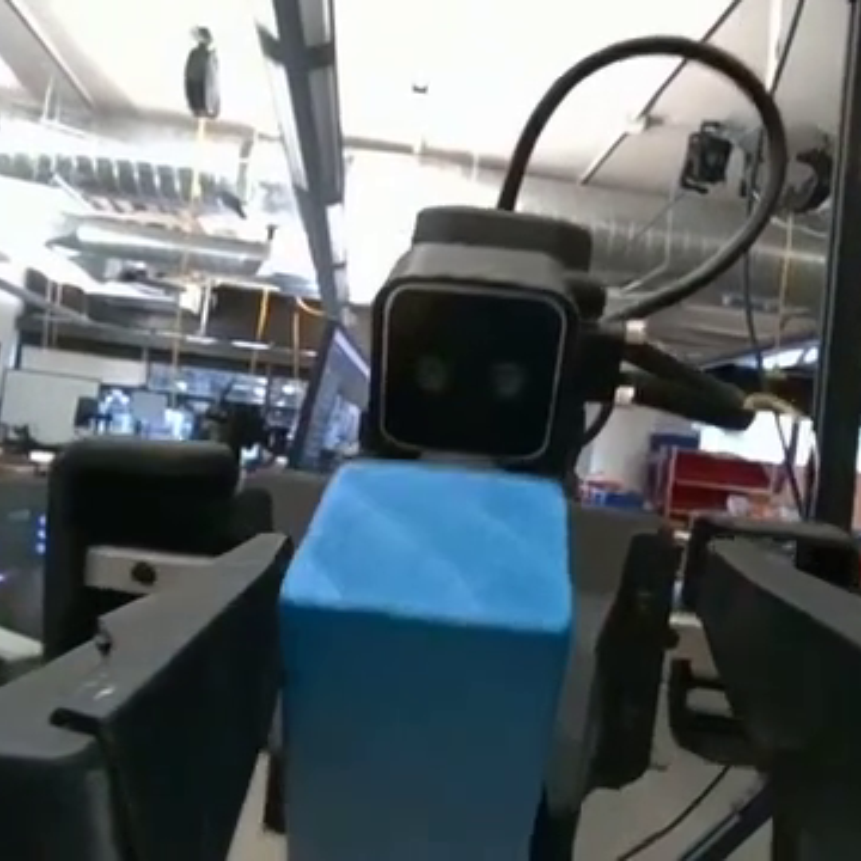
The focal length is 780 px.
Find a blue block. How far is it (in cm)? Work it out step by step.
Position in the image: (424, 599)
Opposite edges: (283, 661), (565, 661)
Span in pixels = 565 - 283 = 282 px
Actual span ~ 3.0 cm
Depth = focal length * actual span / span in pixels = 780 * 3.0 / 282 = 8.3 cm
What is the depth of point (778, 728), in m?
0.091
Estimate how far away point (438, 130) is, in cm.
407.3
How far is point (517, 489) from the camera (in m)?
0.093
